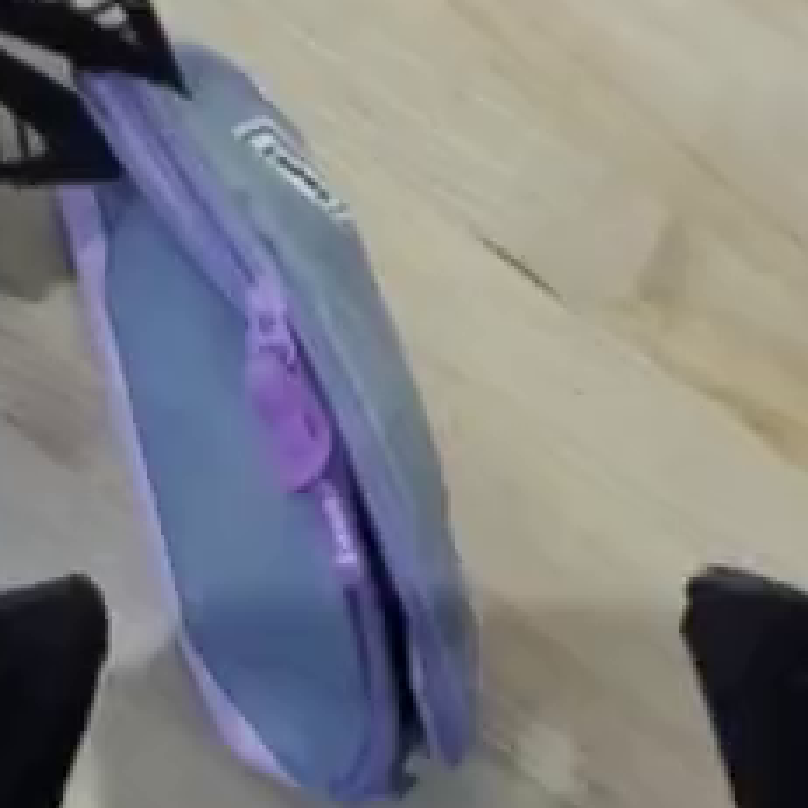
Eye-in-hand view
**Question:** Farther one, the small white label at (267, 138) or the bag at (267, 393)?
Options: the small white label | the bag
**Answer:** the small white label

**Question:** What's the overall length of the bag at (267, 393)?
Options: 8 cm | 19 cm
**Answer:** 19 cm

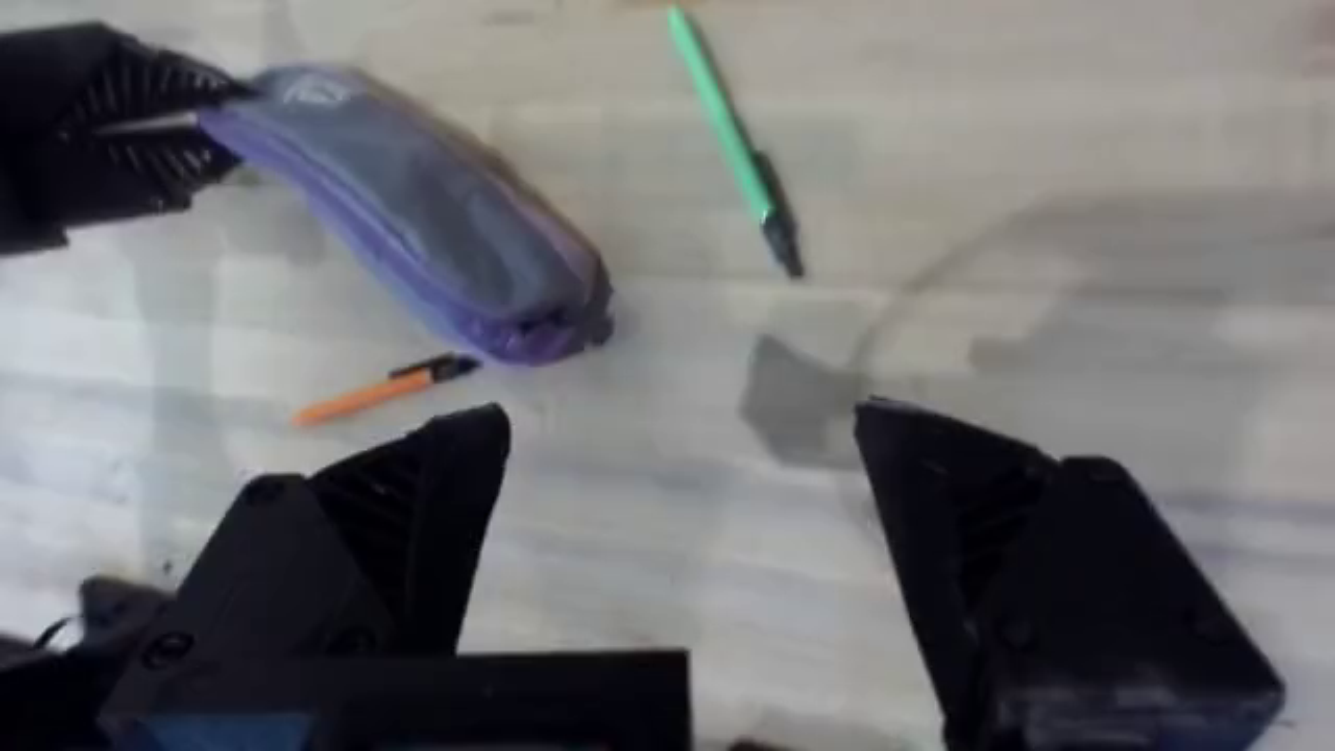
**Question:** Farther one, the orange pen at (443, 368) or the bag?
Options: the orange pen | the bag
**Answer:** the orange pen

